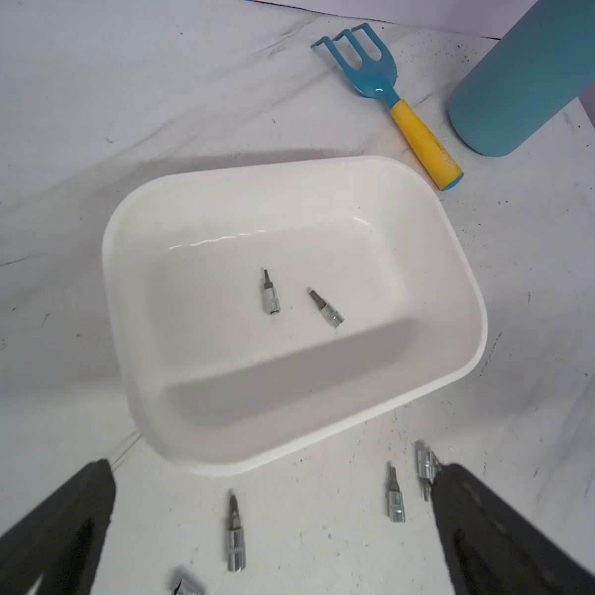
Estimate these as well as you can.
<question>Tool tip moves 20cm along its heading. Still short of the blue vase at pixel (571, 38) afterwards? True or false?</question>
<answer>true</answer>
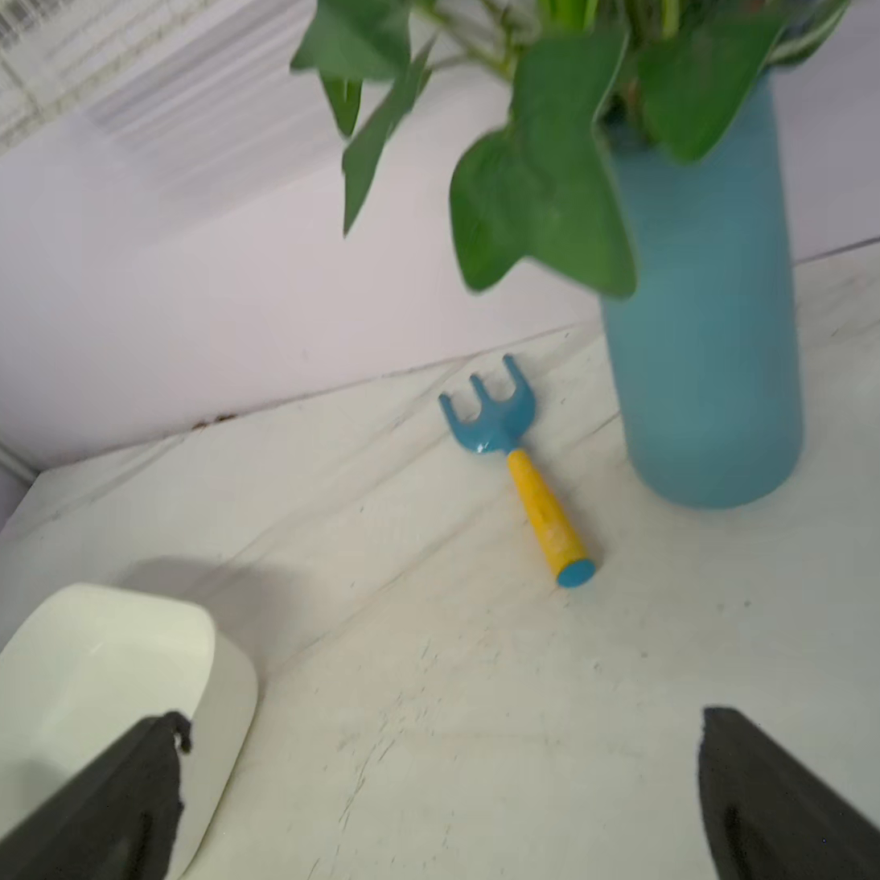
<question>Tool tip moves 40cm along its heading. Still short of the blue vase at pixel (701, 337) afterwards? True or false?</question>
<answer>false</answer>
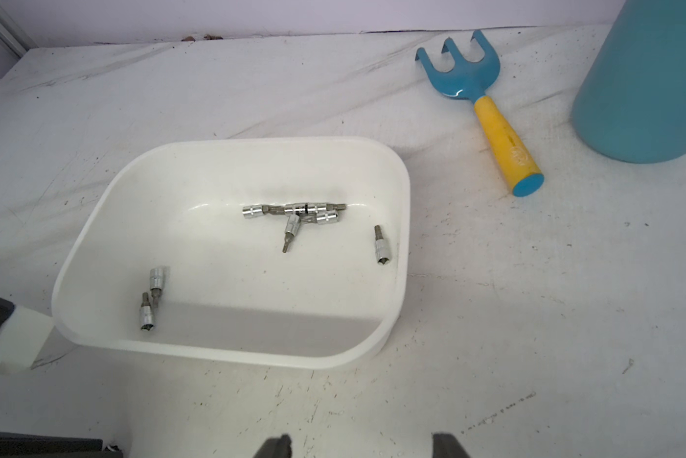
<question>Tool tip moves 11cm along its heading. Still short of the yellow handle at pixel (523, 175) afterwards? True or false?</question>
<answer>true</answer>
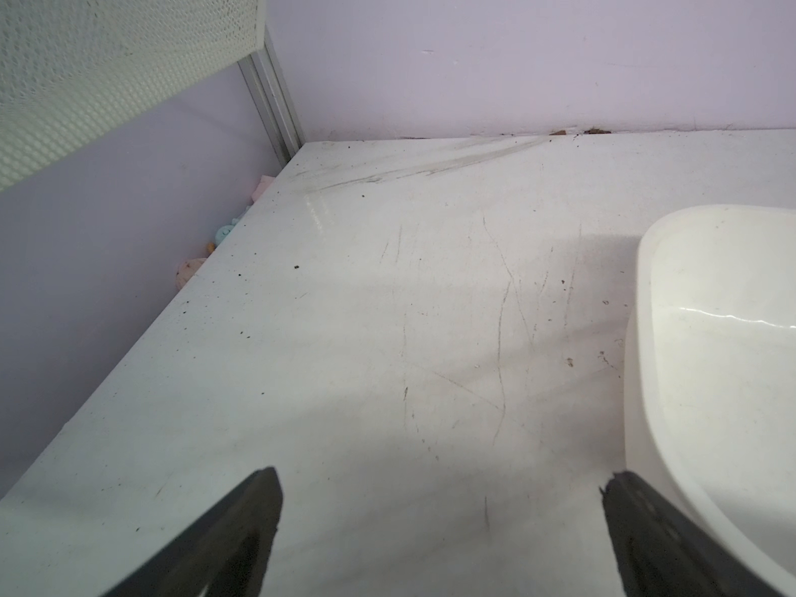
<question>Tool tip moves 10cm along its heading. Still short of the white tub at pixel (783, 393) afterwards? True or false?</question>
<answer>false</answer>
